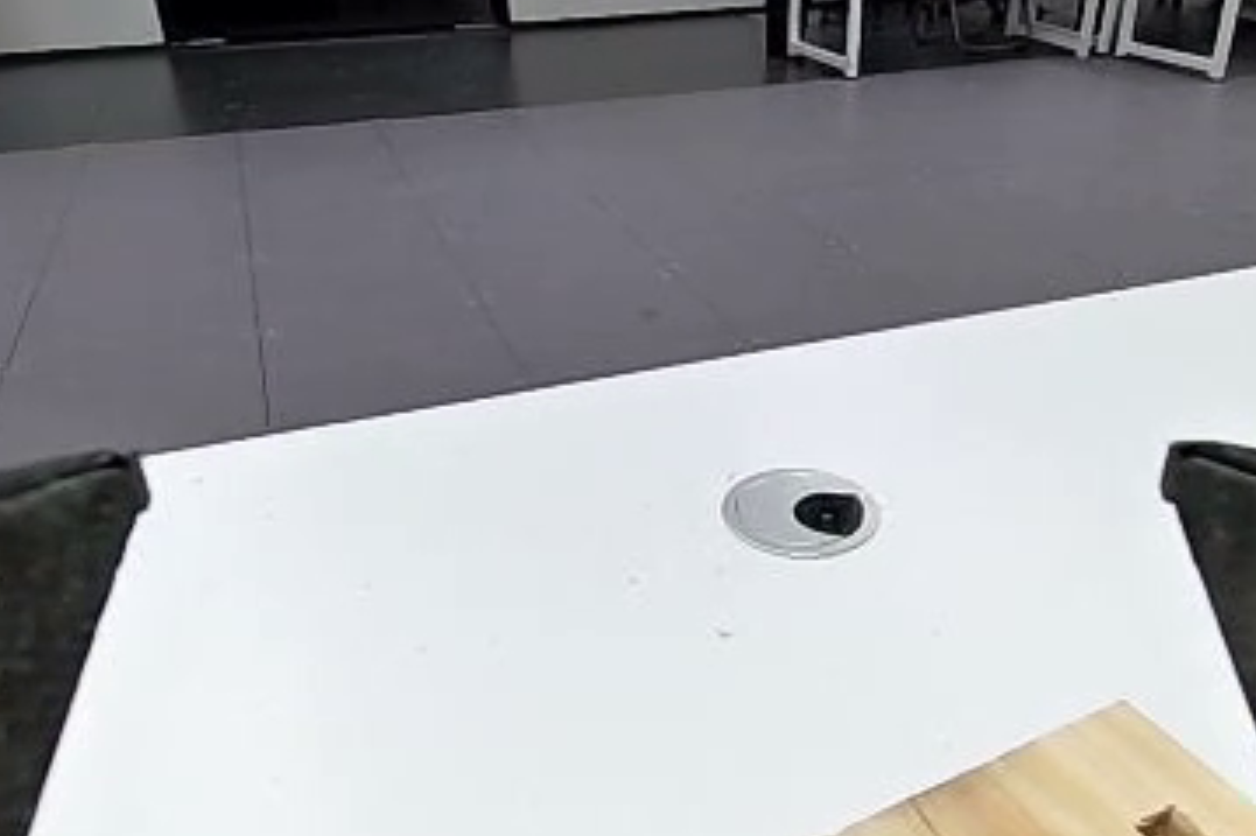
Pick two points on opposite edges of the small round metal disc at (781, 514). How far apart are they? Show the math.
Real size ≈ 6.2 cm
Edges: (722, 514), (879, 514)
Apparent size = 879 − 722 = 157 px
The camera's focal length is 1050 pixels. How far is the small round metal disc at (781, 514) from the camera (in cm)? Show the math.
Distance = focal length × real size / apparent size = 1050 × 6.2 / 157 = 41.5 cm
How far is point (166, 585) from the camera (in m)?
0.372
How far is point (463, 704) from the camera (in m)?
0.320
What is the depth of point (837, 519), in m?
0.410
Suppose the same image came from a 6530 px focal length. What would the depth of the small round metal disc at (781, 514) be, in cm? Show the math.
Distance = focal length × real size / apparent size = 6530 × 6.2 / 157 = 257.9 cm
